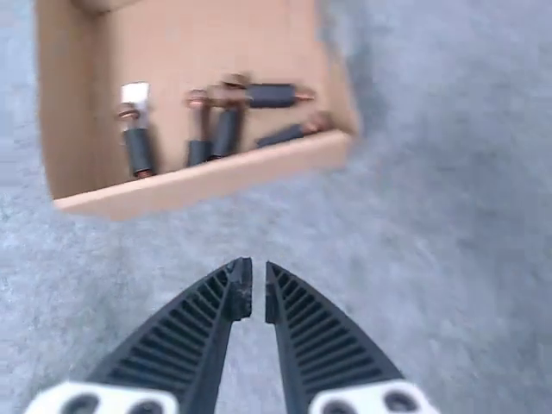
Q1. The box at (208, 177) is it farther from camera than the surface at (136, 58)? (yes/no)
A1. No

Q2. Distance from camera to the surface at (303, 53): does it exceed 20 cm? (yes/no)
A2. Yes

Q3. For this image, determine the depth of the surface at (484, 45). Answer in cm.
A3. It's about 28.6 cm away.

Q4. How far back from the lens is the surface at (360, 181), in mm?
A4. Looks like 284 mm.

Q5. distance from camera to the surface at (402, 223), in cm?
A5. 27.5 cm.

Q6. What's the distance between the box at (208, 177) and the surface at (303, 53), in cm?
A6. About 13.5 cm, straight-line.

